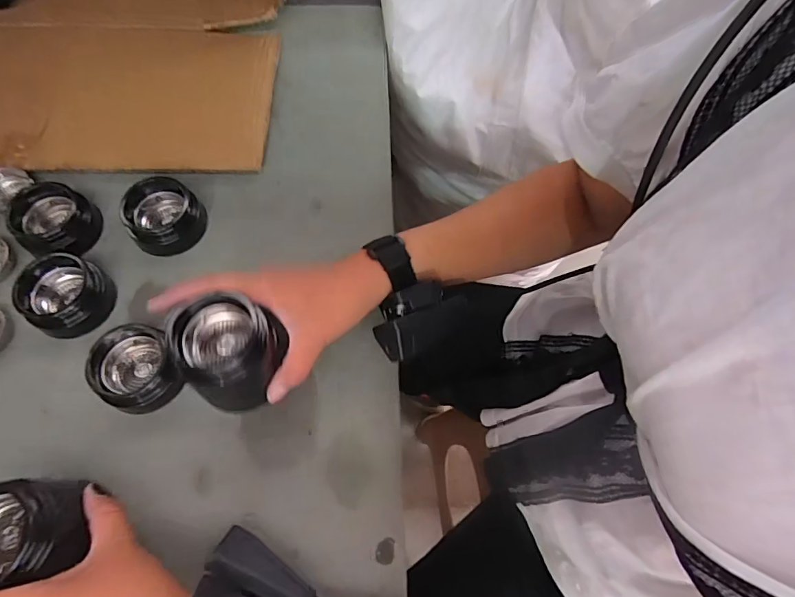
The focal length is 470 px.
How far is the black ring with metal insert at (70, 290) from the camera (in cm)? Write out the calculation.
Edges: (11, 295), (116, 295)
True span ≈ 8.4 cm
Apparent span = 116 - 11 = 105 px
Depth = focal length × true span / apparent span = 470 × 8.4 / 105 = 37.6 cm
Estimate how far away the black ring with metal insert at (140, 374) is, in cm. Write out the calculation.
Edges: (86, 380), (183, 380)
True span ≈ 7.2 cm
Apparent span = 183 - 86 = 97 px
Depth = focal length × true span / apparent span = 470 × 7.2 / 97 = 34.9 cm
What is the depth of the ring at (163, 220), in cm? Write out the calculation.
Edges: (120, 215), (207, 215)
True span ≈ 7.4 cm
Apparent span = 207 - 120 = 87 px
Depth = focal length × true span / apparent span = 470 × 7.4 / 87 = 40.0 cm
